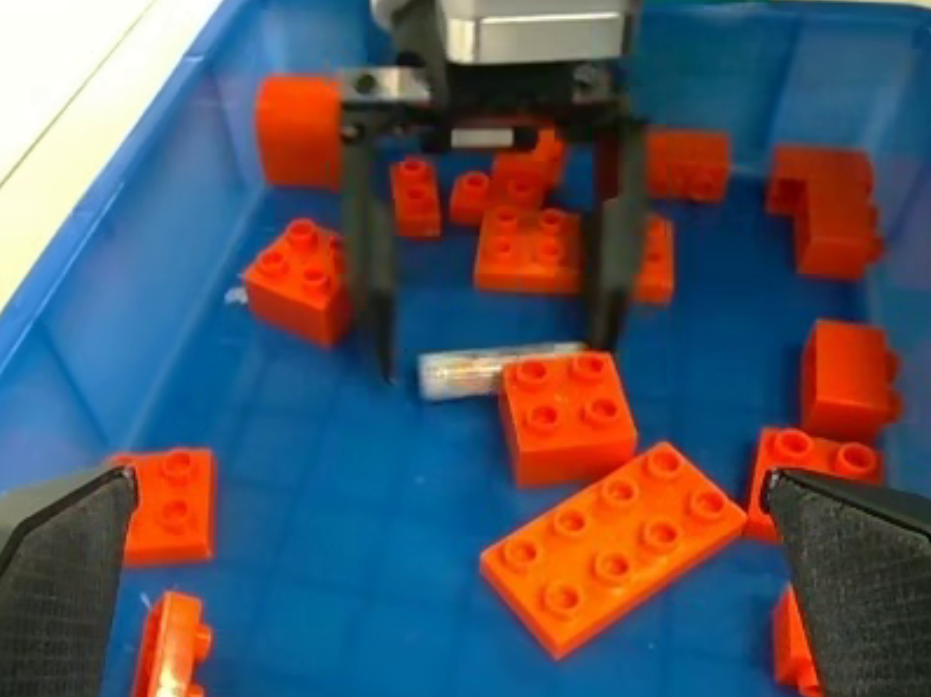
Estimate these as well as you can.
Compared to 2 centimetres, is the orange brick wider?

yep

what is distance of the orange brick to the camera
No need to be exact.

24 centimetres

